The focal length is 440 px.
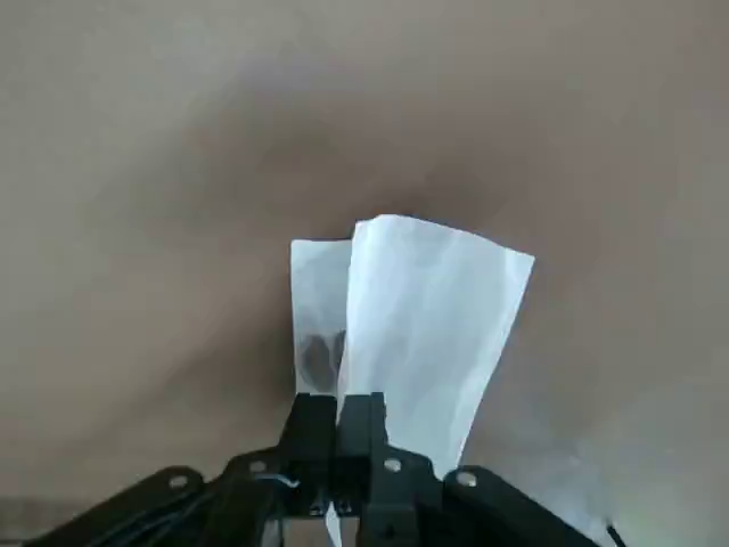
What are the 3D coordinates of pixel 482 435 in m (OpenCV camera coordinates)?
(0.054, 0.074, 0.206)

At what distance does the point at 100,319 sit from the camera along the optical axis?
16.3 centimetres

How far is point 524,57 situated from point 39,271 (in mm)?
182

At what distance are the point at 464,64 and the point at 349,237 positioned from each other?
0.229 feet

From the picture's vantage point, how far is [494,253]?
17.2 cm

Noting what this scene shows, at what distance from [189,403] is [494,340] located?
0.131 meters

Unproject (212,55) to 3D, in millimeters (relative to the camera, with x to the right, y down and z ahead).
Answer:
(-48, -68, 134)

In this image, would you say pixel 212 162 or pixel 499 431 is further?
pixel 499 431

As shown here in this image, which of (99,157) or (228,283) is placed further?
(228,283)

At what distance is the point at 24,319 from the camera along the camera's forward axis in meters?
0.160

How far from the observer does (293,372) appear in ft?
0.595

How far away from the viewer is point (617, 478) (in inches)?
9.04

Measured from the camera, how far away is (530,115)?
152 mm

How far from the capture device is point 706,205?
174 millimetres

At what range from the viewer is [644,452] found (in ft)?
0.737

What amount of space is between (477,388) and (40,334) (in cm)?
17.6

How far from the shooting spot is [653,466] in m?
0.229

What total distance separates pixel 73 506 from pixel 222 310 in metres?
0.122

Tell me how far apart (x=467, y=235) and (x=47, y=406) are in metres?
0.179

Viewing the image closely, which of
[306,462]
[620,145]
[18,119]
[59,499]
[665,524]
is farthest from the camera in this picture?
[665,524]

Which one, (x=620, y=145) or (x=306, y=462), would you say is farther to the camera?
(x=620, y=145)

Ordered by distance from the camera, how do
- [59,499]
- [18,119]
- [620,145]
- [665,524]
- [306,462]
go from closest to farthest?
[306,462], [18,119], [620,145], [59,499], [665,524]

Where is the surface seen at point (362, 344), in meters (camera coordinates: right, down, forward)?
(-0.002, 0.026, 0.175)
